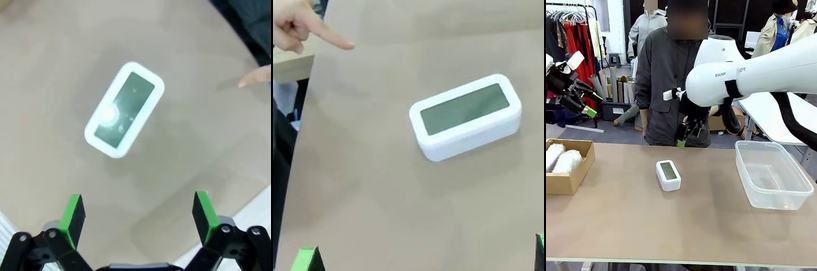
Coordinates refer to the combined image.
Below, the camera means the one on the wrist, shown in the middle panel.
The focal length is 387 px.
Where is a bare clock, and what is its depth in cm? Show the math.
Pixel: (465, 114)
Endpoints: (416, 136), (518, 98)
Apparent size = √((518 - 416)² + (136 - 98)²) = 109 px
Real size ≈ 13.5 cm
Depth = focal length · real size / apparent size = 387 · 13.5 / 109 = 47.9 cm
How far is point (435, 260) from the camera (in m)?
0.442
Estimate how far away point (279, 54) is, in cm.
169.5
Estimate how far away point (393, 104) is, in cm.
56.3
